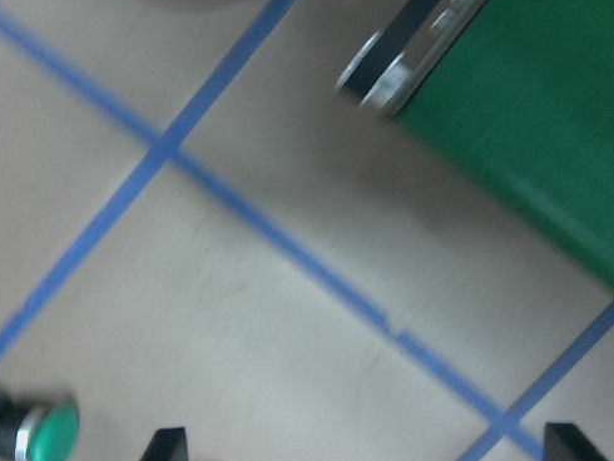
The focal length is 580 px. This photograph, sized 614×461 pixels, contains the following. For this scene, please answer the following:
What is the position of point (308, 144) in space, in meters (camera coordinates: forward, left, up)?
(0.301, -0.001, 0.045)

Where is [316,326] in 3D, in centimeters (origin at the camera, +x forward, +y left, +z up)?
(31.4, -0.5, -5.2)

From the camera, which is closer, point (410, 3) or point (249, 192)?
point (410, 3)

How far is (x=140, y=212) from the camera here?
30.7cm

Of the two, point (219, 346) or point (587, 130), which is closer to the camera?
point (587, 130)

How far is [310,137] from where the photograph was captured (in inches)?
11.84

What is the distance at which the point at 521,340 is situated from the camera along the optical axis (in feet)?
1.028

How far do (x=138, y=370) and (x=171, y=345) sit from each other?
0.023m

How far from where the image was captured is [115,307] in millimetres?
314

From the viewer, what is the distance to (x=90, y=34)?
0.295m

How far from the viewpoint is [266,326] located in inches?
12.37

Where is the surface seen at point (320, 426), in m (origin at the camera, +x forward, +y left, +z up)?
(0.321, -0.007, -0.109)

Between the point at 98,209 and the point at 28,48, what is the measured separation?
0.088 meters

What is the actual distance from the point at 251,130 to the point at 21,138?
119 millimetres

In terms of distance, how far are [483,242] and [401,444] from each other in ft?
0.396

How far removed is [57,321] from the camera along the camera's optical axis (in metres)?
0.315

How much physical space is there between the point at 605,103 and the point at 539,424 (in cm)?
18.4

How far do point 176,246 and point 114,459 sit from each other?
12.6cm

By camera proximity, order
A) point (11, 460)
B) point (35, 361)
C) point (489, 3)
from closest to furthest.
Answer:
point (489, 3) < point (11, 460) < point (35, 361)

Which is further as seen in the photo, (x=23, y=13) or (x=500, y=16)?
(x=23, y=13)

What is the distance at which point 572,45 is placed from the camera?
223 millimetres

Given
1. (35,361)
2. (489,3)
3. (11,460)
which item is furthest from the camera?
(35,361)

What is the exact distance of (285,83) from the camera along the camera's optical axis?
29.7cm
